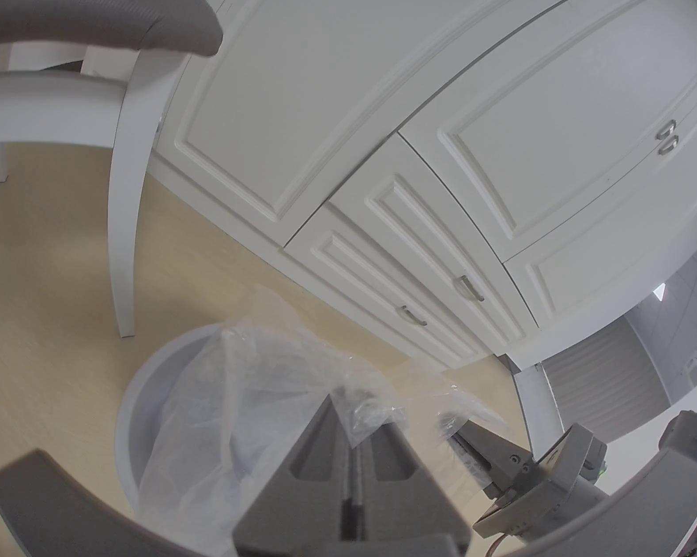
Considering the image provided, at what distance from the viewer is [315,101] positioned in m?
0.327

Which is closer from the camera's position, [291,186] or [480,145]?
[480,145]

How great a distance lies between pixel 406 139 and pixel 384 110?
0.063m

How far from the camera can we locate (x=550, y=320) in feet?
1.983

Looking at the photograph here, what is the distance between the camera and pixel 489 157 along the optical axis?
349 millimetres

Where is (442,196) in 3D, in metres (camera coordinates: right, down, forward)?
(0.178, -0.155, 0.402)

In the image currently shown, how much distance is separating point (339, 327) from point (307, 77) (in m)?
0.599

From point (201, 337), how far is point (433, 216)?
0.430 metres

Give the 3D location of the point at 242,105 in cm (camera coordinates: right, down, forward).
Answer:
(-19.6, -31.8, 33.4)

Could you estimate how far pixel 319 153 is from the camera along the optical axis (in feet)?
1.278

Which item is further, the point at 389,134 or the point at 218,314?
the point at 218,314

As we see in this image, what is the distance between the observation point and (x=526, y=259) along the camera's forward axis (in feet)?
1.574

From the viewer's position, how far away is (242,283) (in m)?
0.511

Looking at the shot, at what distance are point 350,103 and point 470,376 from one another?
4.469 feet

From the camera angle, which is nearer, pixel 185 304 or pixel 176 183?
pixel 185 304

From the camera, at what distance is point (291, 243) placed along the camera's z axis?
1.748 feet

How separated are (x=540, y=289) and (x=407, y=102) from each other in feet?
1.942

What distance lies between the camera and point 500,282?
51.4 centimetres

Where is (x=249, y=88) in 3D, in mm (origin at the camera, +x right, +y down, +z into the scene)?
(-178, -338, 314)

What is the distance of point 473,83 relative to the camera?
0.272 metres

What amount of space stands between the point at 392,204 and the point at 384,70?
0.239 metres
